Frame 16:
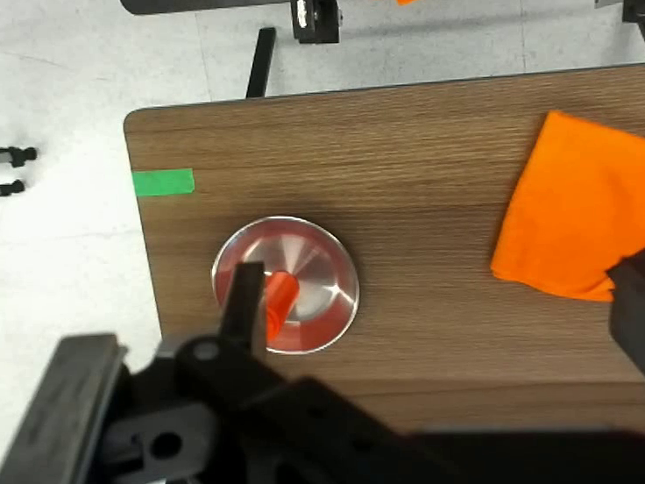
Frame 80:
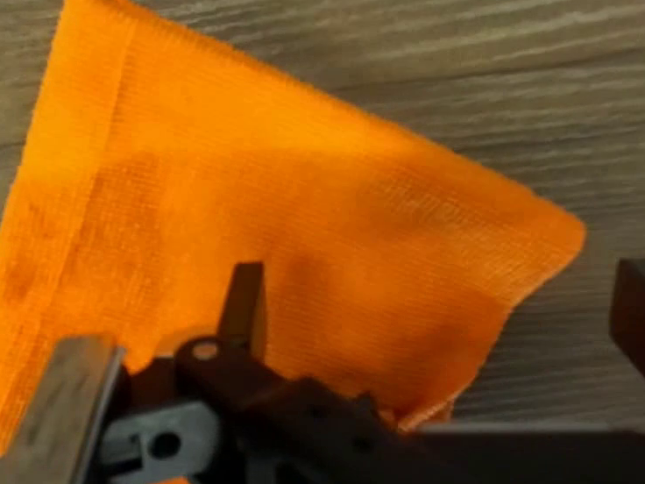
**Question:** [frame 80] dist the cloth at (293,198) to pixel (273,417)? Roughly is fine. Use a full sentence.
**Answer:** The straight-line distance between the cloth at (293,198) and pixel (273,417) is 8 cm.

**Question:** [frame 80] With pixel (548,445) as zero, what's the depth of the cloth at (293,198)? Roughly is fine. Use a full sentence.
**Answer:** The cloth at (293,198) sits deeper in the scene than pixel (548,445), by 7 cm.

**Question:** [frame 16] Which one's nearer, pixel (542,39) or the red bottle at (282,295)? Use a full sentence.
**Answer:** Between pixel (542,39) and the red bottle at (282,295), the one that comes first in depth is the red bottle at (282,295).

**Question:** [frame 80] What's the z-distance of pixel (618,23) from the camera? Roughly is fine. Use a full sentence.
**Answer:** Seen from the camera, pixel (618,23) lies at a depth of 19 cm.

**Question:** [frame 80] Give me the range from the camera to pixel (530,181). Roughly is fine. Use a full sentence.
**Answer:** The distance between the camera and pixel (530,181) comes out to 21 cm.

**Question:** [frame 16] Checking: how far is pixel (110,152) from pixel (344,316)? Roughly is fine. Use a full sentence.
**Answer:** Pixel (344,316) lies at a distance from pixel (110,152) of about 96 cm.

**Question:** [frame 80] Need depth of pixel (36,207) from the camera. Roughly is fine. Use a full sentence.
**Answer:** The estimated depth of pixel (36,207) from the camera is 17 cm.

